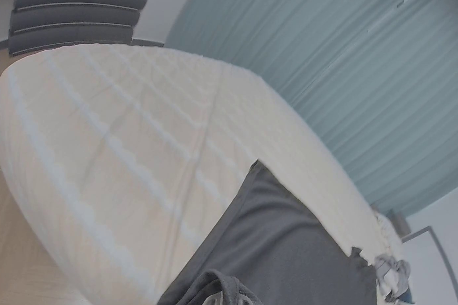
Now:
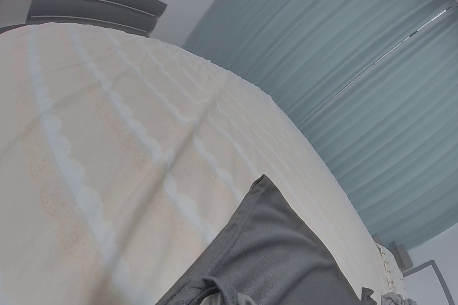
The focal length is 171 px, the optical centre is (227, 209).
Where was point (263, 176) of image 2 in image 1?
[258, 160]
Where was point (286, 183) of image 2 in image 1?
[278, 162]
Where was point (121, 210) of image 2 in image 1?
[177, 192]
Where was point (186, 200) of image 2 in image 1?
[210, 182]
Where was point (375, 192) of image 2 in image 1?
[371, 162]
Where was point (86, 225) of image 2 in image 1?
[161, 202]
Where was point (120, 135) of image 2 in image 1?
[161, 144]
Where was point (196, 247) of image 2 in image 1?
[220, 209]
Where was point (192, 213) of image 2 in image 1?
[215, 190]
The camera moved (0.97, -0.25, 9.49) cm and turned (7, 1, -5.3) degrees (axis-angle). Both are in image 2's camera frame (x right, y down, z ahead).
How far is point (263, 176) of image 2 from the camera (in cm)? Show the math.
Match in image 1: (258, 160)
Lens distortion: small
Corrected for the turn = (258, 160) rotated by (-7, -1, 5.3) degrees = (257, 185)
Parallax in y = 185 - 176 = 9 px, too small to triangulate
Depth ≈ 23.9 cm
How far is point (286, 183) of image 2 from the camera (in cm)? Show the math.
Match in image 1: (278, 162)
Lens distortion: small
Corrected for the turn = (278, 162) rotated by (-7, -1, 5.3) degrees = (277, 189)
Parallax in x = 277 - 286 = -9 px, too small to triangulate
Depth ≈ 33.1 cm
